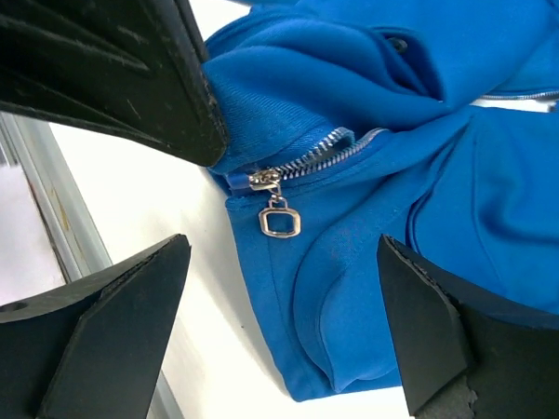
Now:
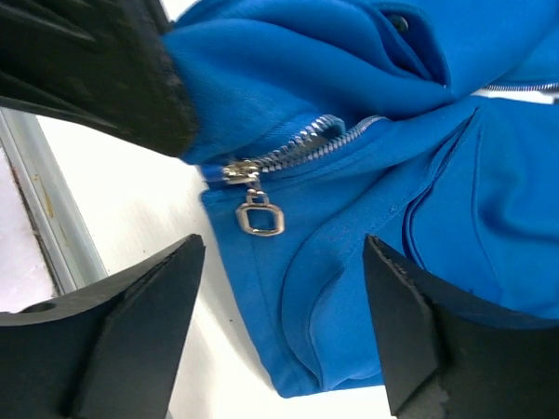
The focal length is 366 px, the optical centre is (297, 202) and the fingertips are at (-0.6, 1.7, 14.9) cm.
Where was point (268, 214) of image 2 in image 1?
[286, 217]
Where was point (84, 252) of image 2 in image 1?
[99, 264]
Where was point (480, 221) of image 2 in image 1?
[480, 224]
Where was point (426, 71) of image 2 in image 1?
[423, 87]
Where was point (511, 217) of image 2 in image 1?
[510, 220]
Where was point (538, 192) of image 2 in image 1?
[535, 196]
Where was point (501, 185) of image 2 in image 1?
[499, 190]
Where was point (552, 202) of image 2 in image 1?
[549, 205]
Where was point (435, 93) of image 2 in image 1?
[432, 107]
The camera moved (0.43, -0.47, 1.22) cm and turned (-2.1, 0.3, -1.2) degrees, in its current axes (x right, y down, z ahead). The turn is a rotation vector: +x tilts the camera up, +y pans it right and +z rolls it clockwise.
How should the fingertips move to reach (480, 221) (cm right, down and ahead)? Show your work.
Same point in image 1: (480, 224)
Lens distortion: small
Without the rotation = (480, 224) rotated by (2.1, -0.3, 1.2) degrees = (477, 214)
Disparity in y = 214 - 221 = -7 px, too small to triangulate
Estimated depth ≈ 31.0 cm
Right of the camera = (x - centre x) · depth / focal length = (480 - 297) · 31.0 / 366 = 15.5 cm
Down from the camera = (y - centre y) · depth / focal length = (221 - 202) · 31.0 / 366 = 1.6 cm
From the fingertips = (right, down, depth) - fingertips = (15.5, 1.6, 31.0) - (-0.6, 1.7, 14.9) = (16.1, -0.1, 16.1) cm
Between the fingers? no
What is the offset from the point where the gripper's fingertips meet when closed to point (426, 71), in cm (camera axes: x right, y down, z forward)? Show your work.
Same point in image 1: (423, 87)
Lens distortion: small
Without the rotation = (423, 87) rotated by (2.1, -0.3, 1.2) degrees = (425, 75)
Disparity in y = 75 - 71 = 4 px, too small to triangulate
Estimated depth ≈ 21.1 cm
Right of the camera = (x - centre x) · depth / focal length = (426 - 297) · 21.1 / 366 = 7.4 cm
Down from the camera = (y - centre y) · depth / focal length = (71 - 202) · 21.1 / 366 = -7.6 cm
From the fingertips = (right, down, depth) - fingertips = (7.4, -7.6, 21.1) - (-0.6, 1.7, 14.9) = (8.0, -9.3, 6.2) cm
Between the fingers? no
